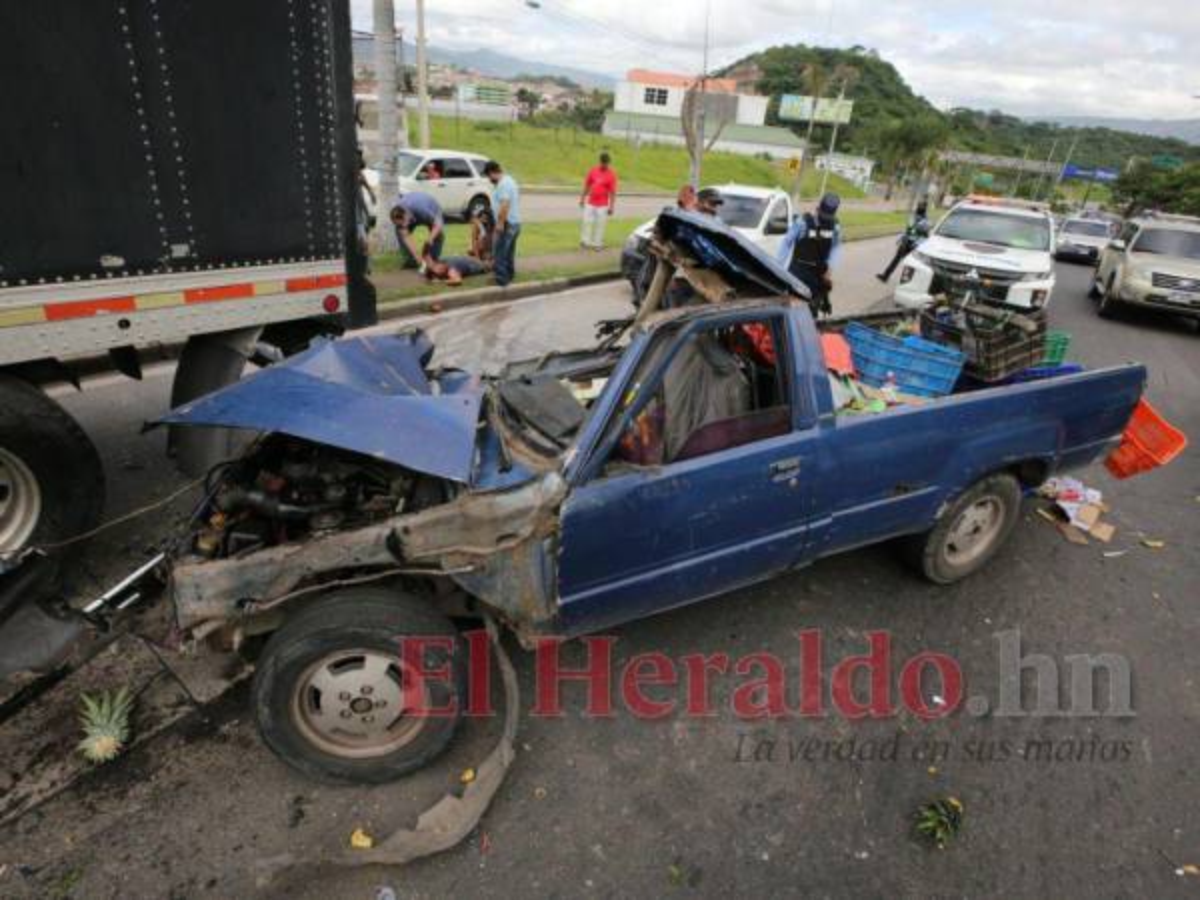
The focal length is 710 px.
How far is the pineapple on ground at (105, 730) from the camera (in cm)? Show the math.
Opposite edges: (104, 690), (103, 763)
Actual span: about 28.4 cm
Span in the image = sqrt((104 - 103)^2 + (763 - 690)^2) = 73 px
Distance from the camera = focal length * actual span / span in the image = 710 * 28.4 / 73 = 276.2 cm
